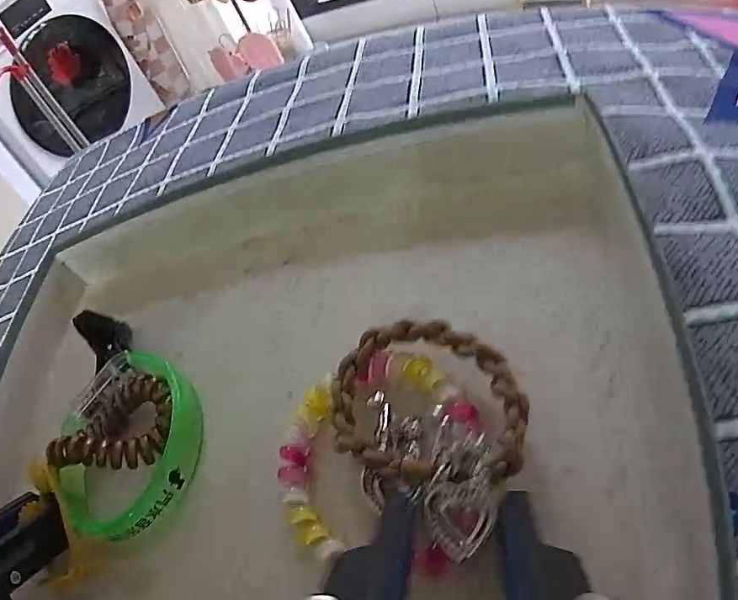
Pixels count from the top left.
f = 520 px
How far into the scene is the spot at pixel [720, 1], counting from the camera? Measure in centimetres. 130.0 centimetres
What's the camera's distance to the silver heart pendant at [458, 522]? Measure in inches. 4.6 inches
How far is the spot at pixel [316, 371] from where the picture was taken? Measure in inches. 6.9 inches
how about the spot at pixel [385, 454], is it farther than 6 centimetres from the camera yes
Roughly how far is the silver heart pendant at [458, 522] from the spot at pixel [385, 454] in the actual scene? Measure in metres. 0.027 metres
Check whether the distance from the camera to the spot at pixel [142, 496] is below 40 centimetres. yes
